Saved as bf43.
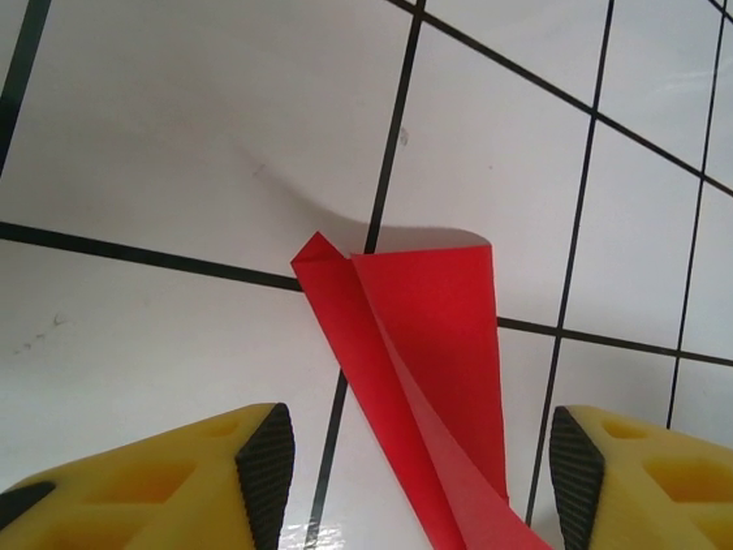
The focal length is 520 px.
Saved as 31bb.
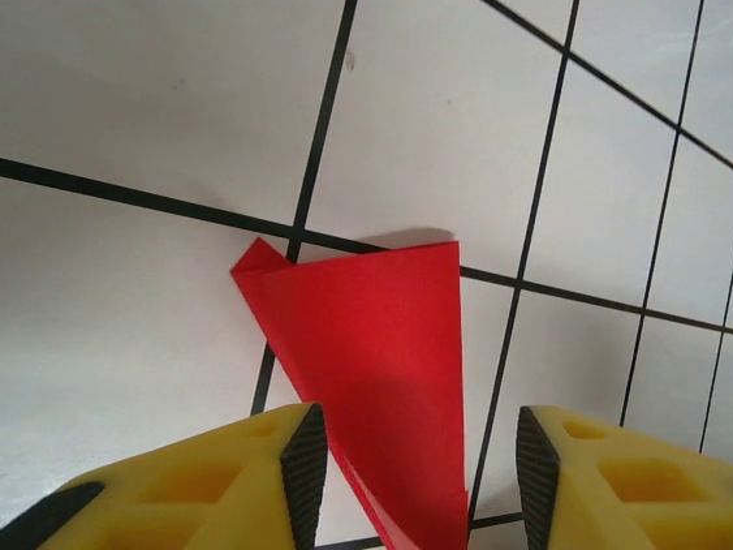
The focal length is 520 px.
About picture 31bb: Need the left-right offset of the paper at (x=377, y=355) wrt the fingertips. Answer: Left: 0.5 in.
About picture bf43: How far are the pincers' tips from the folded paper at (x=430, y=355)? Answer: 3.5 in.
